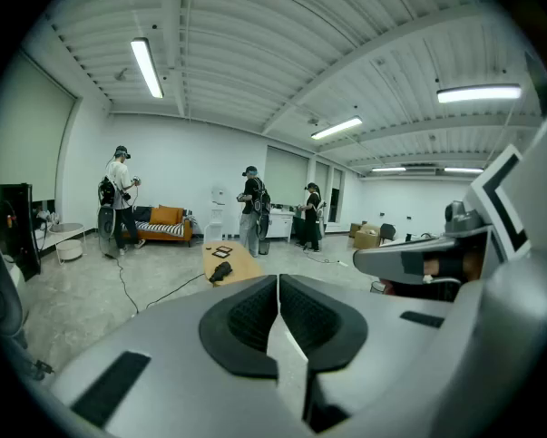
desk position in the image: (243, 264)
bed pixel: Bed not found
